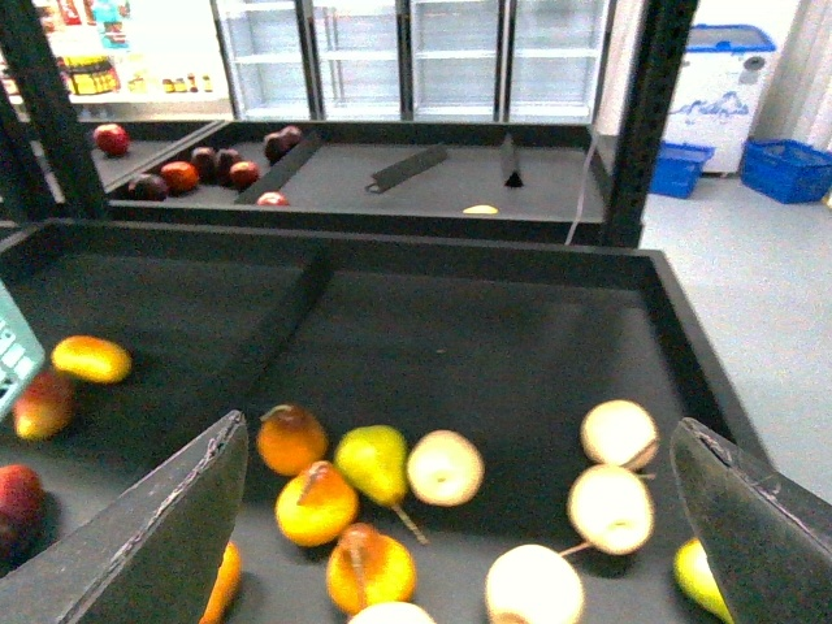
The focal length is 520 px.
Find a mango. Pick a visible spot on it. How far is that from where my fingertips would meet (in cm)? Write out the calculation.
Where the fingertips would meet: pixel (457, 434), depth: about 10.0 cm
Mango: pixel (91, 359), depth: about 71.9 cm
Ahead = object depth - fingertip depth = 71.9 - 10.0 = 61.9 cm
Right of the fingertips: about -46.3 cm
Down from the fingertips: about 3.6 cm
Straight-line distance = sqrt(ahead^2 + right^2 + down^2) = sqrt(61.9^2 + (-46.3)^2 + 3.6^2) = 77.4 cm
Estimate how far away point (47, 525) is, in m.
0.528
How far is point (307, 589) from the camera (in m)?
0.465
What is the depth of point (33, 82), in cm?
90.3
